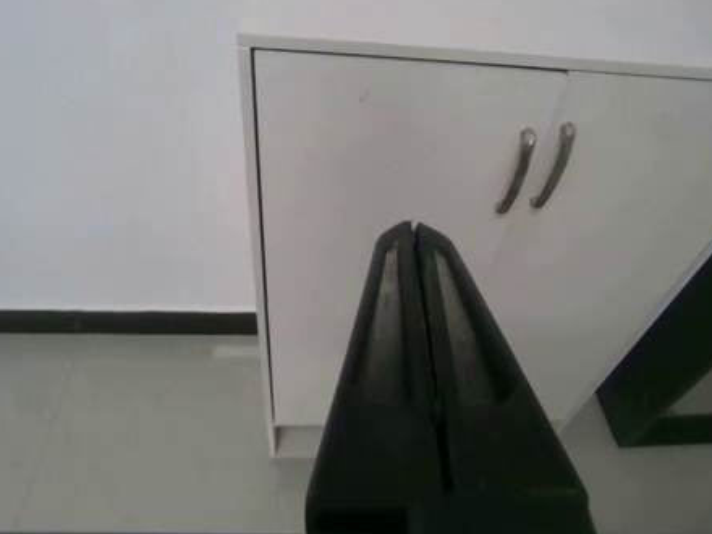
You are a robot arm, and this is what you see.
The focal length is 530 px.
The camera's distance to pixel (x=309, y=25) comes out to 359 millimeters.
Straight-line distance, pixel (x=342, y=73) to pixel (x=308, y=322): 291 millimeters.
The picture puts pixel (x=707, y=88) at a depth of 406 millimeters.
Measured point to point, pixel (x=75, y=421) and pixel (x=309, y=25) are 819 millimeters apart.
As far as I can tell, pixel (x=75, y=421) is 906 millimeters from the camera.
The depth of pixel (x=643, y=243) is 535 millimeters.
